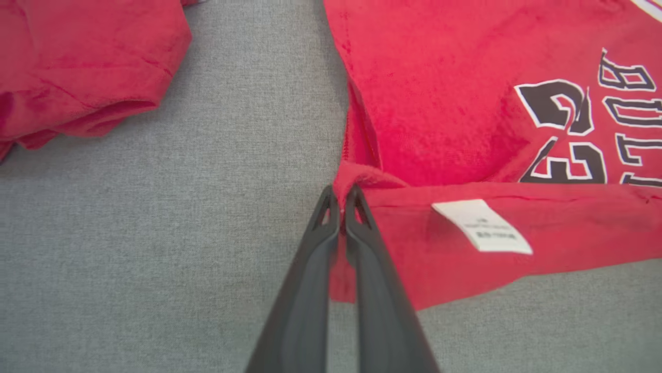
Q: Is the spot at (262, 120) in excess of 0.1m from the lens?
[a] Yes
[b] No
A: a
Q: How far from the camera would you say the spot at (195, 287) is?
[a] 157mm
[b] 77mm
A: a
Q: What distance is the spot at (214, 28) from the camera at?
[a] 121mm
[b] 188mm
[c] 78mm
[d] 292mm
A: b
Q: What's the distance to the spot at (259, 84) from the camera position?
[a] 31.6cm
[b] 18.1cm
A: b
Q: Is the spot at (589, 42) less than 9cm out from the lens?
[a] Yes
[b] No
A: b
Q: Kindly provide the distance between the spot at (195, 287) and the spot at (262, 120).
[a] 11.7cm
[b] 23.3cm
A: a
